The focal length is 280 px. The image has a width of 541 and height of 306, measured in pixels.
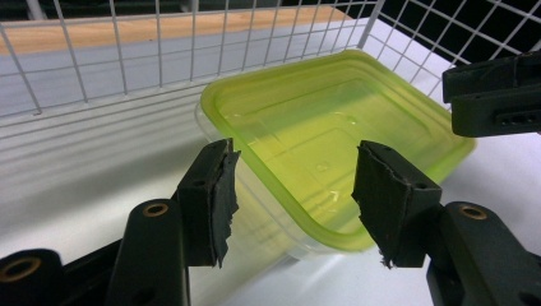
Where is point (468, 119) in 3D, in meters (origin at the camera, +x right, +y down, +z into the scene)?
(0.107, -0.018, 0.148)

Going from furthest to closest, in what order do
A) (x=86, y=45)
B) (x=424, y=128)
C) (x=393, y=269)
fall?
(x=86, y=45) → (x=424, y=128) → (x=393, y=269)

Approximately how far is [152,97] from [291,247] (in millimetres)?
146

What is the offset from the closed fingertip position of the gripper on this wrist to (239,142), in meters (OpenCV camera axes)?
(-0.024, -0.012, 0.010)

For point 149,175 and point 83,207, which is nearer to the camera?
point 83,207

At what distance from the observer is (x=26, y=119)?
0.547 feet

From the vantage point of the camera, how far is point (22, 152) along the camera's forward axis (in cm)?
15.2

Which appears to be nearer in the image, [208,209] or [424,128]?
[208,209]

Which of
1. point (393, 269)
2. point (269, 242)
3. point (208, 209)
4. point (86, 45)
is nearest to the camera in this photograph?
point (208, 209)

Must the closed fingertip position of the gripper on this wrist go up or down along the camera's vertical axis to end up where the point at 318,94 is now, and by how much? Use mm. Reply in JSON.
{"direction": "up", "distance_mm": 54}

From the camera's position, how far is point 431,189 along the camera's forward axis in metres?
0.07

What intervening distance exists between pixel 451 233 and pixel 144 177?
0.15 meters

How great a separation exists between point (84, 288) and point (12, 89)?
19.2cm

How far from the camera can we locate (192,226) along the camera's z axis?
7.1cm

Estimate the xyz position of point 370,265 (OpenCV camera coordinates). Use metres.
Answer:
(0.062, 0.070, 0.171)

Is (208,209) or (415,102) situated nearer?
(208,209)

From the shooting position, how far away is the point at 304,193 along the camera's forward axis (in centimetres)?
17.6

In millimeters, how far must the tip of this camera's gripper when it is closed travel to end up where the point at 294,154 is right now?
81

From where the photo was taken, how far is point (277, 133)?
0.20 meters

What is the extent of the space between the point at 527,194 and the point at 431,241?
271mm

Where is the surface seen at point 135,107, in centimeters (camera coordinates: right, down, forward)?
(-9.5, -3.2, 19.4)

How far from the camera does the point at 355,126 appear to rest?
22.2 cm

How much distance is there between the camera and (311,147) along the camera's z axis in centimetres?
20.3

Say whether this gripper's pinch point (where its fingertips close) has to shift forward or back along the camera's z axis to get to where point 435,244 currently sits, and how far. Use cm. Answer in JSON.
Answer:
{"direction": "back", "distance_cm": 4.4}

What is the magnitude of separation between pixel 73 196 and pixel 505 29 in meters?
0.66

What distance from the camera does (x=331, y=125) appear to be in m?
0.22

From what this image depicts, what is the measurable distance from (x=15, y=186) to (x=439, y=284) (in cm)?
18.4
